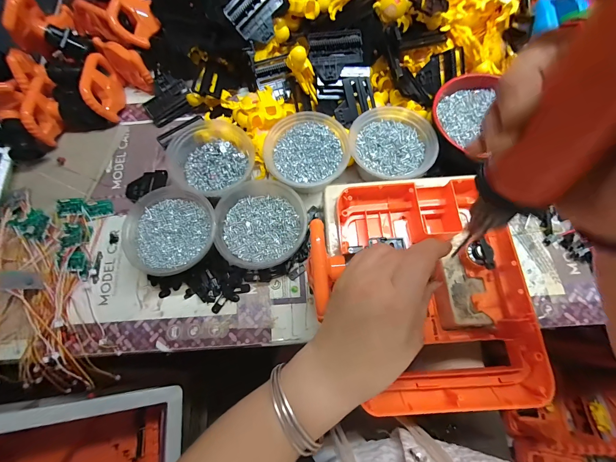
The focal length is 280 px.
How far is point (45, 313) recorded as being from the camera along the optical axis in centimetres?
34.5

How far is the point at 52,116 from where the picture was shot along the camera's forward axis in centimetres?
41.1

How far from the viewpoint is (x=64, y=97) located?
405 mm

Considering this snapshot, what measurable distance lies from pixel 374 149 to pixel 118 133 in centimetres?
39.3

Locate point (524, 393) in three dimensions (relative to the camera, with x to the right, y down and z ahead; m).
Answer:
(0.202, 0.151, 0.257)

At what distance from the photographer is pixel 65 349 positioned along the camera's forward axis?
0.338 m

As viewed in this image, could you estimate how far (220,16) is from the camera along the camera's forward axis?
15.25 inches

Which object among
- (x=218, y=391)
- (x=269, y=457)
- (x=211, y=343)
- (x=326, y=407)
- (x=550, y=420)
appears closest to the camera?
(x=326, y=407)

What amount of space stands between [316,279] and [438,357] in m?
0.369

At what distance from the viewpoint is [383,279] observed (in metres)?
0.186

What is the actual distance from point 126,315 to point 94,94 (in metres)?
0.327

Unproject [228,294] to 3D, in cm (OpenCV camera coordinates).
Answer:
(-10.2, 8.1, 35.5)

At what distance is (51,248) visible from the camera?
37.5 cm

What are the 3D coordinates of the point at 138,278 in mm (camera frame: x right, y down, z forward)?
(-225, 63, 366)

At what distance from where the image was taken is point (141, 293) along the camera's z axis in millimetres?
362

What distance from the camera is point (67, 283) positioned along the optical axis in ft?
1.173

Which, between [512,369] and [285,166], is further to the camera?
[285,166]

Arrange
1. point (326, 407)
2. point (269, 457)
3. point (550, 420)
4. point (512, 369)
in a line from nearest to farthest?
point (326, 407) → point (269, 457) → point (512, 369) → point (550, 420)

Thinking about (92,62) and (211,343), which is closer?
(211,343)

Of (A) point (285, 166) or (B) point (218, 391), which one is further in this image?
(B) point (218, 391)

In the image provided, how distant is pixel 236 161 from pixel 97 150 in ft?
0.751

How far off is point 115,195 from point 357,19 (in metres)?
0.431

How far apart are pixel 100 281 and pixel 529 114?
0.466m
